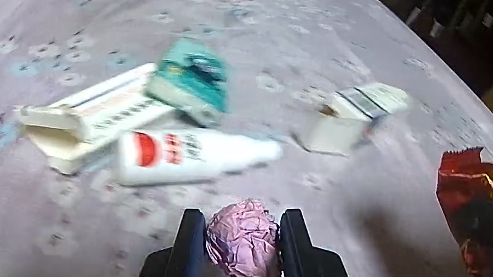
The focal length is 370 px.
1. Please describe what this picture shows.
The picture shows a black gripper at a crumpled pink object, with a white bottle, several small boxes and a shiny red wrapper on a floral-patterned surface.
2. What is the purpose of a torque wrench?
A torque wrench is used to tighten a fastener to a specified torque.
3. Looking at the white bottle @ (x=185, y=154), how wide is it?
About 3.0cm, judging by the image.
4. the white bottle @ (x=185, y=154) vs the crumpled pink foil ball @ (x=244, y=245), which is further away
The white bottle sits farther back.
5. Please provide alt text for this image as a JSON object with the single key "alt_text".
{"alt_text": "A black gripper with a crumpled pink item between its jaws, above a floral cloth scattered with small packages and a white bottle."}
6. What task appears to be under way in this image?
The gripper appears to be picking up or putting down a crumpled pink item.
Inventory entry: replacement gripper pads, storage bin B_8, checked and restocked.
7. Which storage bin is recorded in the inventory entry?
Storage bin B_8.
